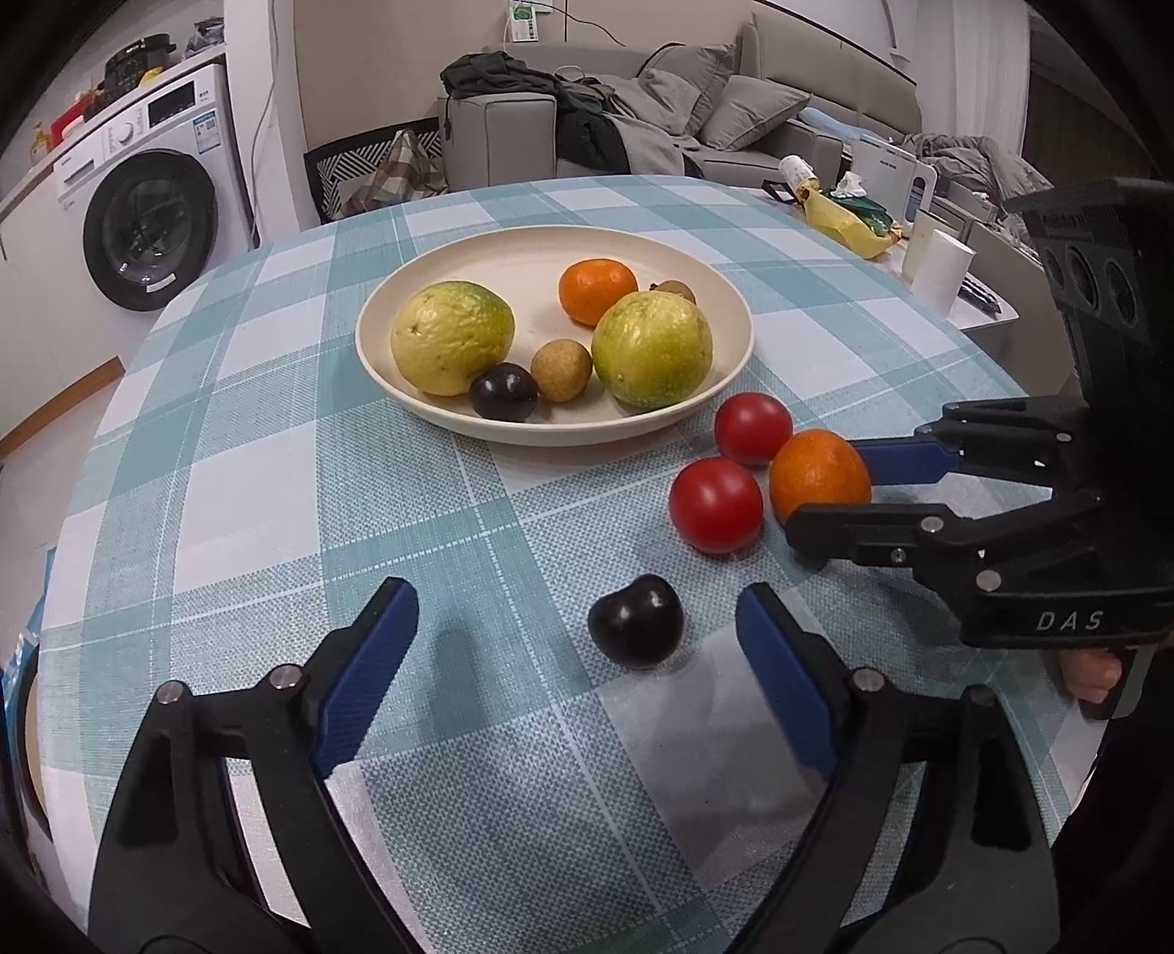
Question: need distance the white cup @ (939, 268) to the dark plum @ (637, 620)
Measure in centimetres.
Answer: 70.9 cm

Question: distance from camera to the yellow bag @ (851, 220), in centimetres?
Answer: 56.4 cm

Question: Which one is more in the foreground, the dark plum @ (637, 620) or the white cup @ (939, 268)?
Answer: the dark plum

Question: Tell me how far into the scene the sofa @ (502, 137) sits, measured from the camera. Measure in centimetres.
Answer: 87.1 cm

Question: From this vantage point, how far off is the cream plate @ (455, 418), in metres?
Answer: 0.149 m

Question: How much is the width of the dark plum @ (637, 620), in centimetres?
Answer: 2.5 cm

